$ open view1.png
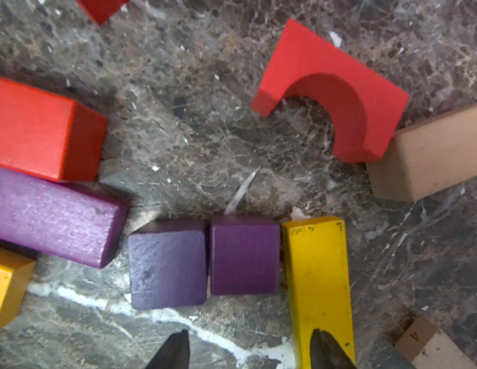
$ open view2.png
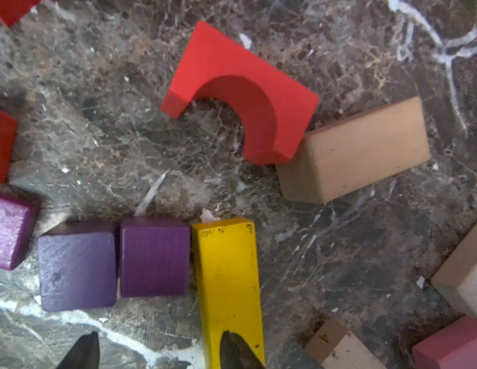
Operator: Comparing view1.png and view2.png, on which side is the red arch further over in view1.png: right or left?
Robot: Right
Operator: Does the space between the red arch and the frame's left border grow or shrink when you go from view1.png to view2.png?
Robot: Shrink
